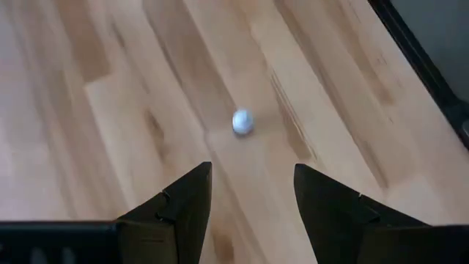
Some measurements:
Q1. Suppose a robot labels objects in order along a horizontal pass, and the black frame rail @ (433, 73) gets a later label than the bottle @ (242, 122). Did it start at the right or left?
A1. left

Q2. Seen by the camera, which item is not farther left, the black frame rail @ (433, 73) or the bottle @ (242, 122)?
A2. the black frame rail

